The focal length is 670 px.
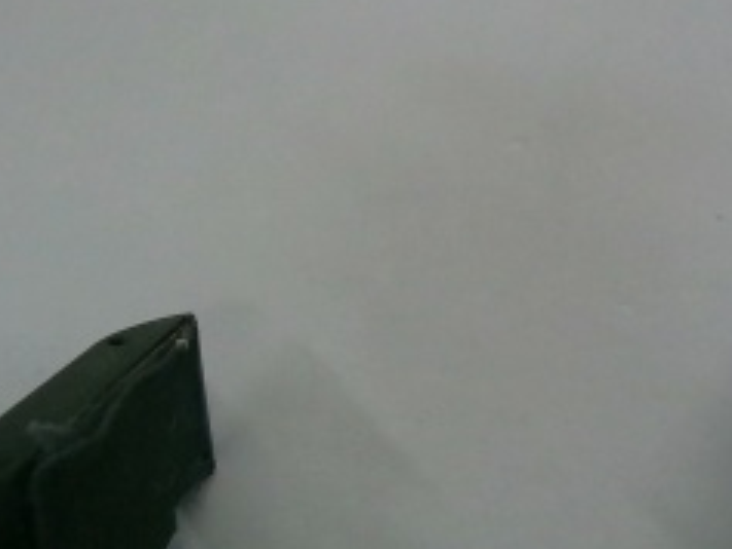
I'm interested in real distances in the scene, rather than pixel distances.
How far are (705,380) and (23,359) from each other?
11.5 centimetres

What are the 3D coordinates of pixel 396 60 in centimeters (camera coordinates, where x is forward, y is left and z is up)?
(14.3, -0.7, 4.5)

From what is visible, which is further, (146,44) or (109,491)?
(146,44)

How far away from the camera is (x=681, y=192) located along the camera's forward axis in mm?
117

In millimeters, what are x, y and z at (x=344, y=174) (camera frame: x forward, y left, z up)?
(131, 4, 19)

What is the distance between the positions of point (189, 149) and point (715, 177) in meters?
0.101

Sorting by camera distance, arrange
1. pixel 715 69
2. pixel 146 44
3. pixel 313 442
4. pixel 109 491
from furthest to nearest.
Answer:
pixel 146 44, pixel 715 69, pixel 313 442, pixel 109 491

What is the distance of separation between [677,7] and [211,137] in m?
0.102

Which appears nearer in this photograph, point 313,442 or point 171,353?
point 171,353

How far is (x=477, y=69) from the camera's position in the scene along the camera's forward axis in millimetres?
138

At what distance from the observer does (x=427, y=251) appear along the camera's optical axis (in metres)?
0.120

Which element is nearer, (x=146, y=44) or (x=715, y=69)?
(x=715, y=69)

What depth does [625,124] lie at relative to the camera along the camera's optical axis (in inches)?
4.96

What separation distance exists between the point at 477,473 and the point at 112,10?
13.1cm

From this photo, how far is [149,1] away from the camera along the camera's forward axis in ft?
0.529

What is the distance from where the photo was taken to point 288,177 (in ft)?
0.435

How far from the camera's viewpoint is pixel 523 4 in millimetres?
145

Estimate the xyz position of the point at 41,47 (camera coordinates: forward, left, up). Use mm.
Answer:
(158, 70, 49)

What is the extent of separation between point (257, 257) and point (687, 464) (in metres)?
0.081

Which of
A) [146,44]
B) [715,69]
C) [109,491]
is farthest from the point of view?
[146,44]

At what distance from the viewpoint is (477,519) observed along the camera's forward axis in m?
0.097

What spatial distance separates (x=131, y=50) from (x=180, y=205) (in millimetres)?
44

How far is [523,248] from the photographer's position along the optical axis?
118mm
